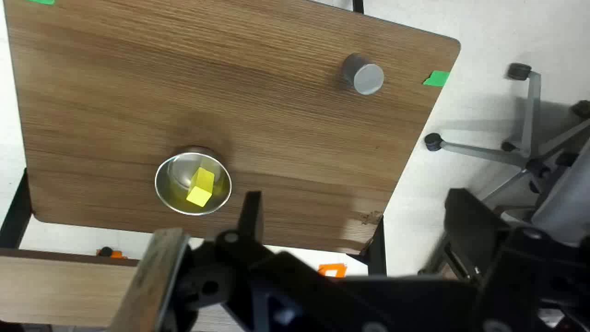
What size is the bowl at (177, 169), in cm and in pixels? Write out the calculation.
Physical size ≈ 11.6 cm
Edges: (163, 203), (223, 163)
Apparent size = √((223 - 163)² + (203 - 163)²) = 72 px
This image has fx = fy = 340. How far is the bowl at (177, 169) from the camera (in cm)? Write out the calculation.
Depth = focal length × physical size / apparent size = 340 × 11.6 / 72 = 54.8 cm
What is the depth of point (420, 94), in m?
0.546
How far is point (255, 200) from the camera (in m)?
0.143
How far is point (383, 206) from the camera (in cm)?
66.0
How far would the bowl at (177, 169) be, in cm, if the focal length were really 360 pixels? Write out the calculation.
Depth = focal length × physical size / apparent size = 360 × 11.6 / 72 = 58.0 cm
